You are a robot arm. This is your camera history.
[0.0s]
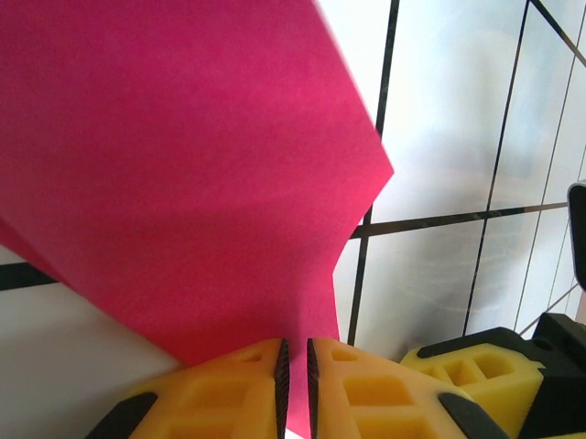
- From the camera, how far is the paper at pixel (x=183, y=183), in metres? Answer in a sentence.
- The scene depth at the paper at pixel (x=183, y=183) is 0.066 m.
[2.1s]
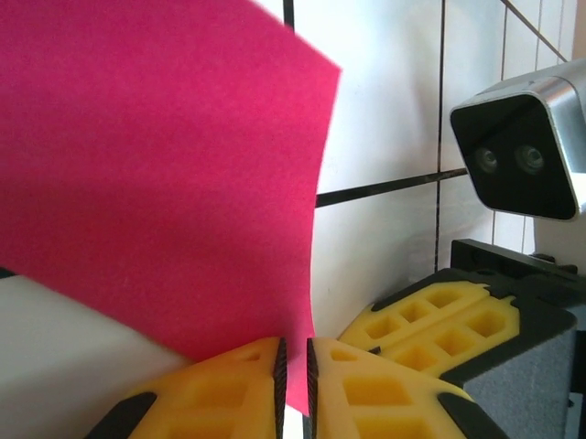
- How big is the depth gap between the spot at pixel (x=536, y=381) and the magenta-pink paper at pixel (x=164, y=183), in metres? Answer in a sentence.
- With the magenta-pink paper at pixel (x=164, y=183) set to zero depth, the spot at pixel (x=536, y=381) sits at 0.022 m.
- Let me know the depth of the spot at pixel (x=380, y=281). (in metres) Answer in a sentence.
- The camera's distance to the spot at pixel (x=380, y=281) comes out to 0.140 m.
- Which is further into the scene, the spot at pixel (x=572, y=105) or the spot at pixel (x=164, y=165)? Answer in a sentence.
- Between the spot at pixel (x=572, y=105) and the spot at pixel (x=164, y=165), the object deeper in the scene is the spot at pixel (x=572, y=105).
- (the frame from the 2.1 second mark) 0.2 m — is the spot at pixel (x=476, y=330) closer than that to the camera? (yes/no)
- Yes
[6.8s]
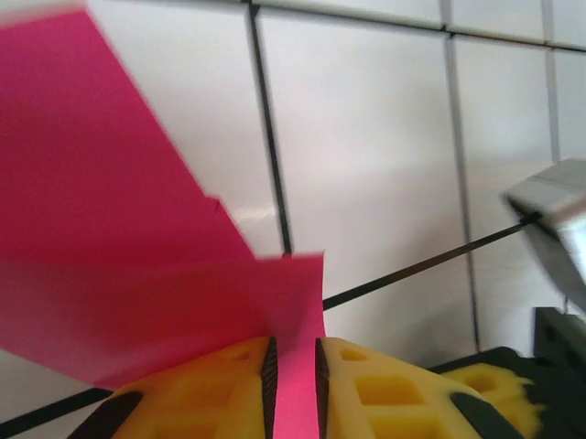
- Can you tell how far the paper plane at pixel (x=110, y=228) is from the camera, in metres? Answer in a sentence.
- The z-distance from the camera to the paper plane at pixel (x=110, y=228) is 0.083 m.
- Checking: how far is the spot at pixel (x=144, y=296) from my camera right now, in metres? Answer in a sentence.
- The spot at pixel (x=144, y=296) appears at a camera distance of 0.085 m.
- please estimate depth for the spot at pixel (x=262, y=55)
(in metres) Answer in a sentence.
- The distance from the camera to the spot at pixel (x=262, y=55) is 0.112 m.
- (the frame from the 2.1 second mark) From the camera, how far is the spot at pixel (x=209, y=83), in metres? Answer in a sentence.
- The spot at pixel (x=209, y=83) appears at a camera distance of 0.074 m.
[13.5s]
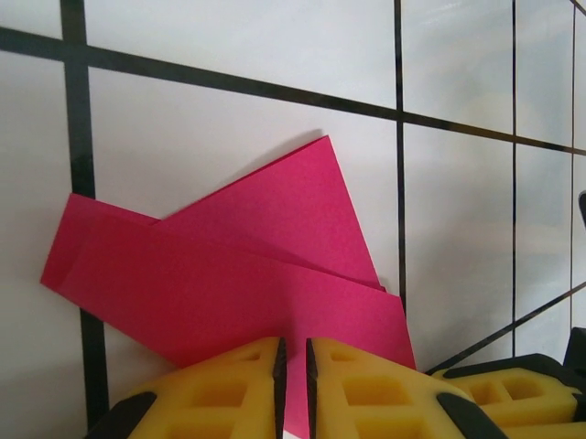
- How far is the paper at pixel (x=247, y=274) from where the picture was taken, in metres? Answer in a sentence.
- Along the camera's viewing axis, the paper at pixel (x=247, y=274) is 0.088 m out.
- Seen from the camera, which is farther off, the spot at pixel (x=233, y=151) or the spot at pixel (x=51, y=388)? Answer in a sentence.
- Comparing how far the spot at pixel (x=233, y=151) and the spot at pixel (x=51, y=388) are from the camera, the farther is the spot at pixel (x=233, y=151).
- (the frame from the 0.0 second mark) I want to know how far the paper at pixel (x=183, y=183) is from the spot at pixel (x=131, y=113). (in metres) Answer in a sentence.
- The distance of the paper at pixel (x=183, y=183) from the spot at pixel (x=131, y=113) is about 0.014 m.
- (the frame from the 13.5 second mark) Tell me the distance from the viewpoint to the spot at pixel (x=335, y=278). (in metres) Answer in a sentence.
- The spot at pixel (x=335, y=278) has a depth from the camera of 0.104 m.
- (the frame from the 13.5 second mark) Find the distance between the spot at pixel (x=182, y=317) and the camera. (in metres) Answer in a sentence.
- From the lens, the spot at pixel (x=182, y=317) is about 0.079 m away.
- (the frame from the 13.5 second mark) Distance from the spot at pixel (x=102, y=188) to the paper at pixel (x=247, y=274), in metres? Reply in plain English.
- Straight-line distance, the paper at pixel (x=247, y=274) to the spot at pixel (x=102, y=188): 0.037 m.
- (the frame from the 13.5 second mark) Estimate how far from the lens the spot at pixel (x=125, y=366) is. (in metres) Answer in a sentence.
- The spot at pixel (x=125, y=366) sits 0.073 m from the camera.
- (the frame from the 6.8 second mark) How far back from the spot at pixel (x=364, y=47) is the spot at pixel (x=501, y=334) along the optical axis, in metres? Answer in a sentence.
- The range offset of the spot at pixel (x=501, y=334) beyond the spot at pixel (x=364, y=47) is 0.057 m.
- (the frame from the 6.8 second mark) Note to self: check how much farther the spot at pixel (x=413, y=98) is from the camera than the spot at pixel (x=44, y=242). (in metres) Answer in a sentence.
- The additional distance from the camera to the spot at pixel (x=413, y=98), beyond the spot at pixel (x=44, y=242), is 0.075 m.
